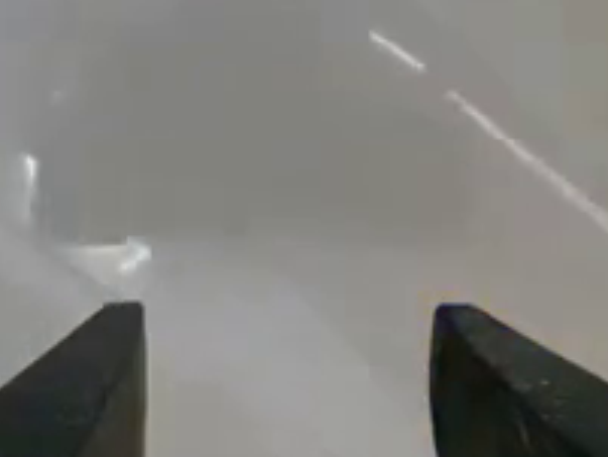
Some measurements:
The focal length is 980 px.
Checking: how far is the surface at <74, 452> from my camera right now?
(A) 26.7 centimetres
(B) 13.7 centimetres
(C) 7.1 centimetres
(D) 52.0 centimetres
C
From this vantage point, how far off is the surface at <509, 240>?
(A) 65.0 centimetres
(B) 23.8 centimetres
(C) 39.3 centimetres
(D) 14.4 centimetres
B
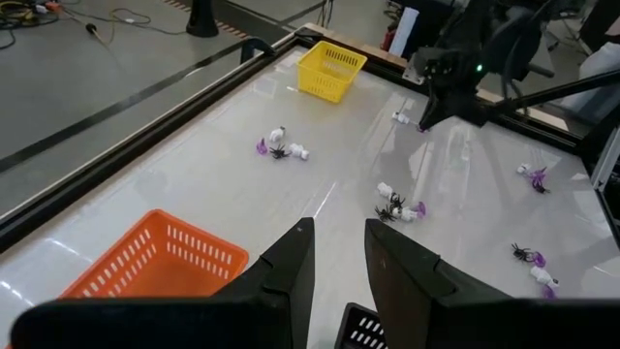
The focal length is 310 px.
Checking: how far is the surface at <456, 205> from my camera right now?
(A) 78.9 centimetres
(B) 50.1 centimetres
B
From this vantage point, how far off is the surface at <320, 241>?
(A) 20.3 centimetres
(B) 10.3 centimetres
(C) 79.1 centimetres
(D) 40.1 centimetres
D
